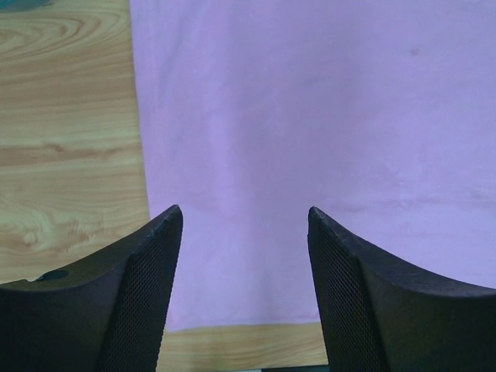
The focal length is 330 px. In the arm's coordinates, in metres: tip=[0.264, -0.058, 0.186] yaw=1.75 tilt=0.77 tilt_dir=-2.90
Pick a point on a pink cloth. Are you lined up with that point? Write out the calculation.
Pink cloth: at (343, 90)
Where the gripper would land if it went straight down: (254, 177)
Error right in the picture ≈ 0.082 m
Error up in the picture ≈ 0.084 m
Picture right, in the arm's axes = (cos(yaw), sin(yaw)) = (cos(1.75), sin(1.75)) = (-0.178, 0.984)
Picture up, in the arm's axes = (-sin(yaw), cos(yaw)) = (-0.984, -0.178)
Move = error right * picture right + error up * picture up = 0.082 * (-0.178, 0.984) + 0.084 * (-0.984, -0.178) = (-0.097, 0.066) m
New position = tip + move = (0.264, -0.058) + (-0.097, 0.066) = (0.167, 0.008) m
Length of the move = sqrt((-0.097)^2 + 0.066^2) = 0.117 m
Lined up (within 0.02 m)? 0.117 >= 0.02, so no
